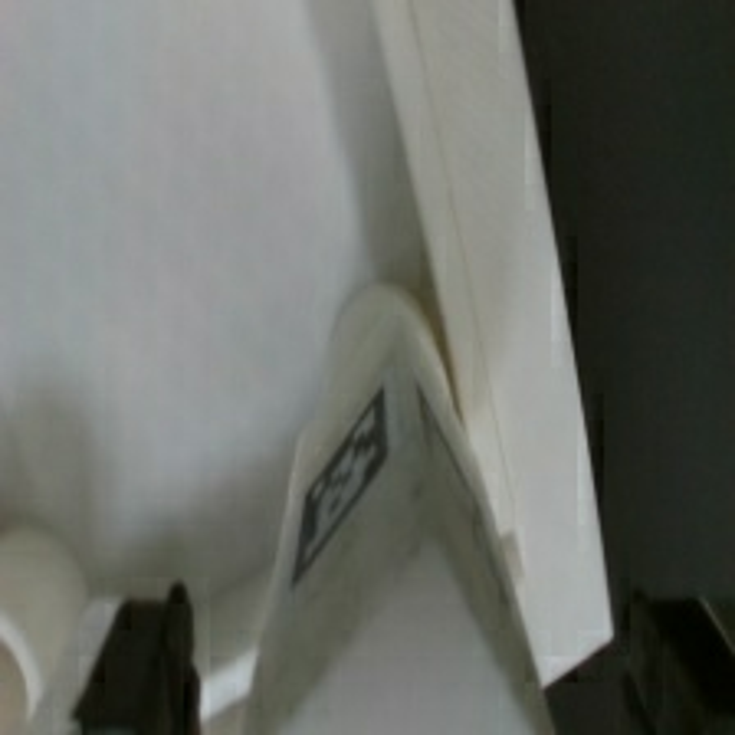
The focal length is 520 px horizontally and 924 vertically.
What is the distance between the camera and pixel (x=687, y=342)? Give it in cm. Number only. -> 15.5
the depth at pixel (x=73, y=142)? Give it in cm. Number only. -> 13.9
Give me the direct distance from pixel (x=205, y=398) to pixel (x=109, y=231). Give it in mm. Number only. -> 36
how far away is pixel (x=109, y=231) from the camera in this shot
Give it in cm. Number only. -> 14.3
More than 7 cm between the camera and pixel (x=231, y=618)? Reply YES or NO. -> YES
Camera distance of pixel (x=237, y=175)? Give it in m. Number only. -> 0.141
